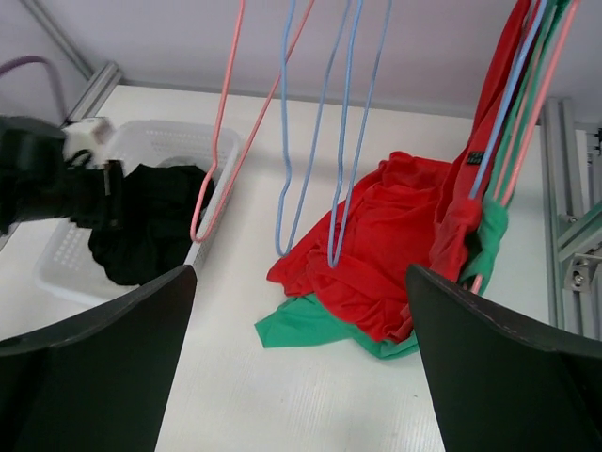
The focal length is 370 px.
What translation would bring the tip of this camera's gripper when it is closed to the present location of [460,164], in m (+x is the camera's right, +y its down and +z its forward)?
(0.177, -0.091, 0.256)

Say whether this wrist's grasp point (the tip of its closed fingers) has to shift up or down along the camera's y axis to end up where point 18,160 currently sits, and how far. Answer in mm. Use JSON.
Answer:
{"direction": "up", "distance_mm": 90}

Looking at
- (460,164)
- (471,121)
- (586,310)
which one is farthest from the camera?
(471,121)

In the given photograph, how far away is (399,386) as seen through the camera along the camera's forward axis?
0.52m

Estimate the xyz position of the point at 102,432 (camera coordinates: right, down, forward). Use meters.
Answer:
(-0.046, 0.046, 0.083)

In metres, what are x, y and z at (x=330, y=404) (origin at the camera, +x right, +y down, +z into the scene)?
(0.041, 0.248, 0.522)

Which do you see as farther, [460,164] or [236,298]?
[236,298]

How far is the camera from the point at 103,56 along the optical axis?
91.0cm

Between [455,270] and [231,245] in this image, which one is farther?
[231,245]

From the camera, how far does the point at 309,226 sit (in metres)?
0.66

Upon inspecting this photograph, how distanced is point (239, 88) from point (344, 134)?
302 millimetres

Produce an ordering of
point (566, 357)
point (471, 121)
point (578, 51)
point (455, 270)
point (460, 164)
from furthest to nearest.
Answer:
point (471, 121)
point (578, 51)
point (460, 164)
point (455, 270)
point (566, 357)

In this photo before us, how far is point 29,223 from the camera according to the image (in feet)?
2.54

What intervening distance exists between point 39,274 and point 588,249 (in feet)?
2.62

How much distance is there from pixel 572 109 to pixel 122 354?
2.664 ft

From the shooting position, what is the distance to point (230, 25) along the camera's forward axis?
2.374 ft

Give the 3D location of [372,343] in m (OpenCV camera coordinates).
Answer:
(0.094, 0.152, 0.495)

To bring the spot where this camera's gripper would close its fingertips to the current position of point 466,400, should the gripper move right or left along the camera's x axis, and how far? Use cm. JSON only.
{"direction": "right", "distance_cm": 4.5}

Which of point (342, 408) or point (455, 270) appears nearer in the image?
point (455, 270)

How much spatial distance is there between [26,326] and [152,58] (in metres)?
0.63

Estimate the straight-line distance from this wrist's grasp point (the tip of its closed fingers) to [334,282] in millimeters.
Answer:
384

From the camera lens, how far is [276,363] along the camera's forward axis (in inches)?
22.04

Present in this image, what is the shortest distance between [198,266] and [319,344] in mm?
239

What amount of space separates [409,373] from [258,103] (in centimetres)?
63.2

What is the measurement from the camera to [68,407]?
0.233ft

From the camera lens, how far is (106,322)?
8.8 centimetres

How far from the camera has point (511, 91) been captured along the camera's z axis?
1.131 feet
